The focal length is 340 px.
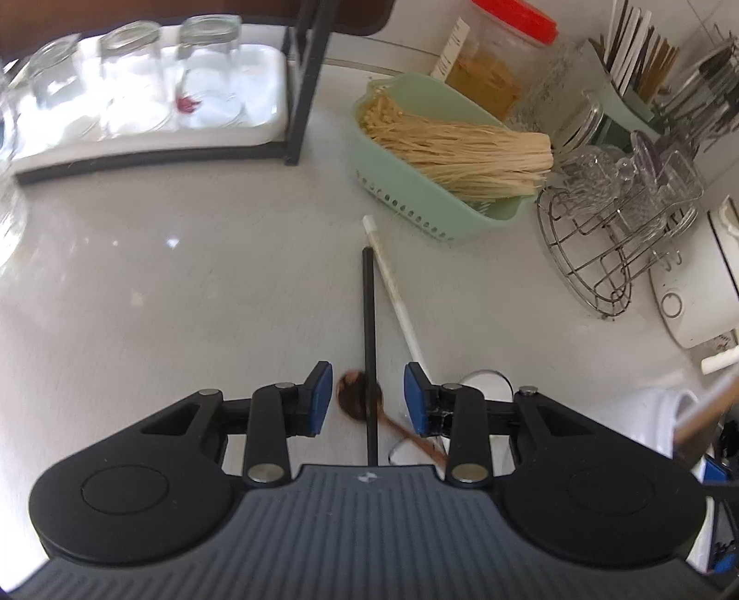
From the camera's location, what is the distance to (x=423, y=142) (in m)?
0.225

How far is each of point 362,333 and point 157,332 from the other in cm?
12.7

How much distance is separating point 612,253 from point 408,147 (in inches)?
12.26

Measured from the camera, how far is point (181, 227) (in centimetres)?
20.5

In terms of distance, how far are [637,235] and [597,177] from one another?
0.463ft

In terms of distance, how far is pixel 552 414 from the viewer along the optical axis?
0.079 meters

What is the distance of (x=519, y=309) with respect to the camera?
26.6 cm

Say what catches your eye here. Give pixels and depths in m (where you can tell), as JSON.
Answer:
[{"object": "countertop", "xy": [162, 286], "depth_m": 0.185}, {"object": "upturned glasses", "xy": [139, 79]}, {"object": "white tray", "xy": [259, 69], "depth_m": 0.274}]

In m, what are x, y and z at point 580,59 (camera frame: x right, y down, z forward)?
(0.250, -0.273, 0.281)

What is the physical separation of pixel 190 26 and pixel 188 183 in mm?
124

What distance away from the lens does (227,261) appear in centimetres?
20.6

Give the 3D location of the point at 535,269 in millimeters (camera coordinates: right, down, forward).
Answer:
(154, -20, 293)

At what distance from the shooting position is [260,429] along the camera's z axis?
7.2 cm

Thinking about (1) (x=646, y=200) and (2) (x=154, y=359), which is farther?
(1) (x=646, y=200)

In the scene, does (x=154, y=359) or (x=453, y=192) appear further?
(x=453, y=192)

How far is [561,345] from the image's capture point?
267 millimetres

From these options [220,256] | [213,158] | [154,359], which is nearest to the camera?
[154,359]

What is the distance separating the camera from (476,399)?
9.0 cm
